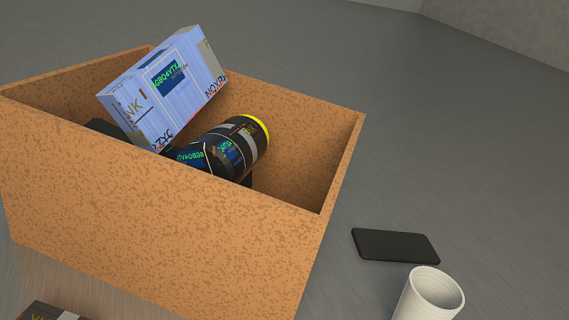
1. Report the depth value at the box at <164, 89>.
(A) 77.2 centimetres (B) 30.5 centimetres (C) 48.5 centimetres
C
2. The jar at <228, 148> and the phone at <394, 246>: which of them is farther from the lens?
(A) the jar (B) the phone
B
3. Is the spot at pixel <384, 237> farther from the camera than the spot at pixel <110, 268>, or is it the other way around?
(A) the spot at pixel <110, 268> (B) the spot at pixel <384, 237>
B
4. What is the depth value of the spot at pixel <67, 80>?
(A) 19.7 centimetres (B) 31.4 centimetres (C) 50.0 centimetres
C
5. Say how far the jar at <228, 148> is from the spot at pixel <67, 80>.
(A) 24.8 centimetres (B) 45.7 centimetres
A
6. How much distance separates the camera from the spot at pixel <0, 202>?
(A) 56.6 centimetres (B) 123.5 centimetres
A
7. Estimate depth: the spot at pixel <555, 283>.
(A) 21.8 centimetres (B) 38.5 centimetres (C) 68.0 centimetres
C
8. I wonder if the spot at pixel <548, 189> is further away from the camera than the spot at pixel <126, 149>.
(A) Yes (B) No
A
